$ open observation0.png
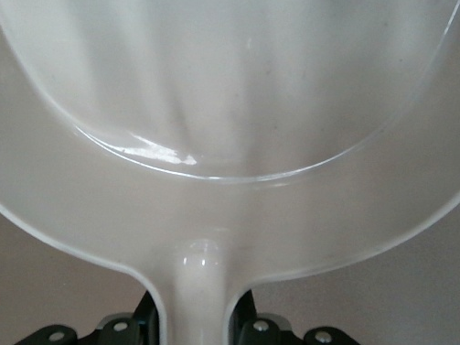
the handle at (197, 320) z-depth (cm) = 13.7
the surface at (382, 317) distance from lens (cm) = 23.9
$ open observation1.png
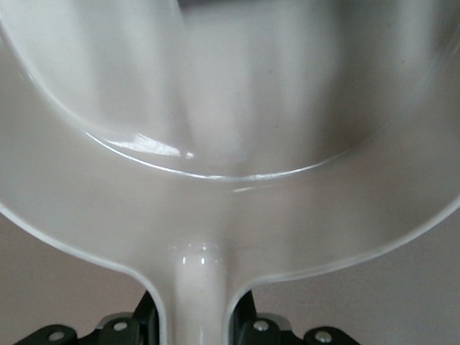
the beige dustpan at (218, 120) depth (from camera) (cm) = 16.7
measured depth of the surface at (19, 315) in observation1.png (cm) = 25.1
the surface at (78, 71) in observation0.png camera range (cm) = 16.8
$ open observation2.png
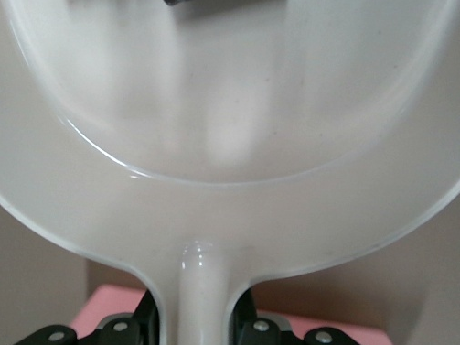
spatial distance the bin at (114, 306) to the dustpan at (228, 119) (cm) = 23.8
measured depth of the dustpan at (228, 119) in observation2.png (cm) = 16.1
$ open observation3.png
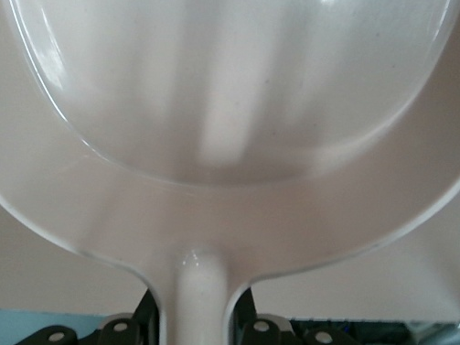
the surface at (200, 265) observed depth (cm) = 14.5
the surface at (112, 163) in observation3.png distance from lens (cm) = 18.8
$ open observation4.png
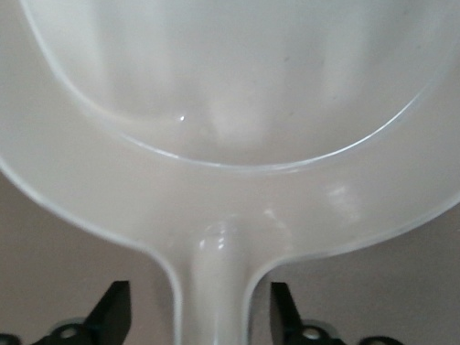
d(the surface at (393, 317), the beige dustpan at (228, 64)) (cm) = 17.0
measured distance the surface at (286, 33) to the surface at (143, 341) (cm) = 20.9
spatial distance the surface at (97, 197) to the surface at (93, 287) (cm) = 10.8
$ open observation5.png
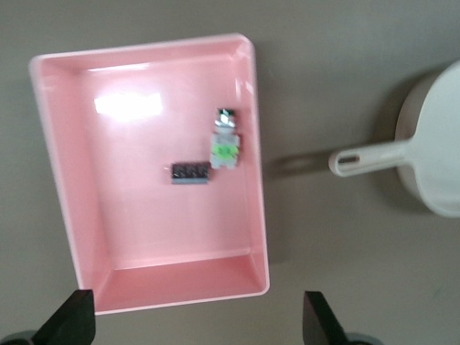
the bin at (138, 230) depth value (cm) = 53.0
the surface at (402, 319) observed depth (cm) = 60.4
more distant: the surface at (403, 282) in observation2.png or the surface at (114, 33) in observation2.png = surface at (403, 282) in observation2.png
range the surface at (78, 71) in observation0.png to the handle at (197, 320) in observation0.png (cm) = 12.5
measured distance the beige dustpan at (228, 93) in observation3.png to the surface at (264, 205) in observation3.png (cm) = 6.0
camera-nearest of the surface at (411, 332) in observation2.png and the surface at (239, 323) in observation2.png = surface at (239, 323) in observation2.png
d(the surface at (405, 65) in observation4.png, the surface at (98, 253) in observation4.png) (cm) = 19.2
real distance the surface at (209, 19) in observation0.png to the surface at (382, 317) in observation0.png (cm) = 21.7
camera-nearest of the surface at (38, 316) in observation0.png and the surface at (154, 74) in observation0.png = surface at (154, 74) in observation0.png
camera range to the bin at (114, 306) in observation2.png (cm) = 31.8
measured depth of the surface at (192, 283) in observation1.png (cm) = 13.1
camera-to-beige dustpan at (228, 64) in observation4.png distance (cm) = 16.6
